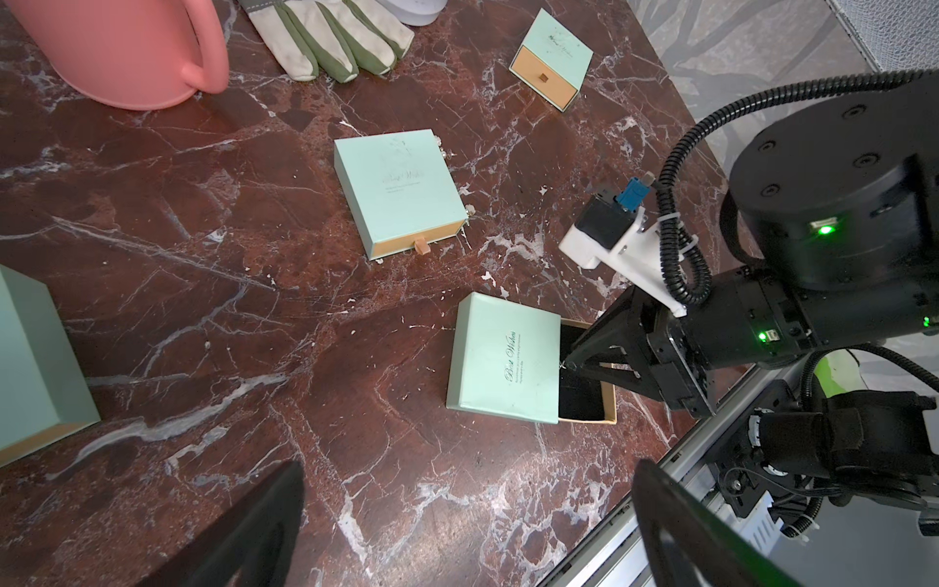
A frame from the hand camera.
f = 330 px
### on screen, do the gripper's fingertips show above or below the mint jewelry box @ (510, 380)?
Below.

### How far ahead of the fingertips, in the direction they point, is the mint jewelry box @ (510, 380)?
152mm.

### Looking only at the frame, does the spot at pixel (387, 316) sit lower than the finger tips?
No.

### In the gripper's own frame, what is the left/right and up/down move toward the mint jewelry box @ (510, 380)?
36mm right, then 97mm down.

